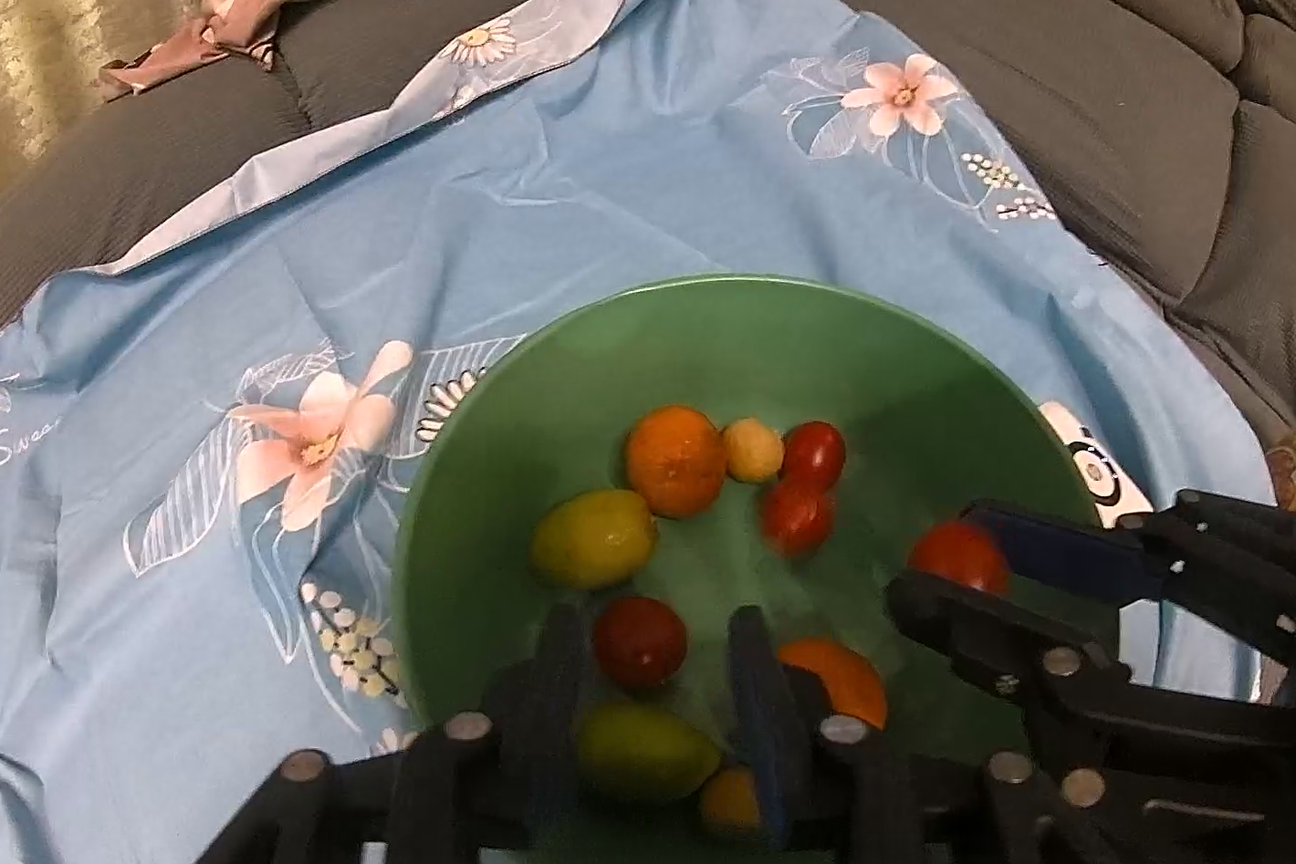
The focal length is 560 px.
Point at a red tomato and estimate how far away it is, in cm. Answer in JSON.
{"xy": [639, 636], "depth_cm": 17.1}
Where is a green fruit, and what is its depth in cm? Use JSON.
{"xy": [598, 537], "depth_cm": 18.6}
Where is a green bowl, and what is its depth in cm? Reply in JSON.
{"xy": [937, 431], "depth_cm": 19.3}
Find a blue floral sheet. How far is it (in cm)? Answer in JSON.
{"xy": [745, 97], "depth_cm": 44.5}
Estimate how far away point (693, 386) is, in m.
0.211
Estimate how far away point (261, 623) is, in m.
0.190
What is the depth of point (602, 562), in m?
0.188
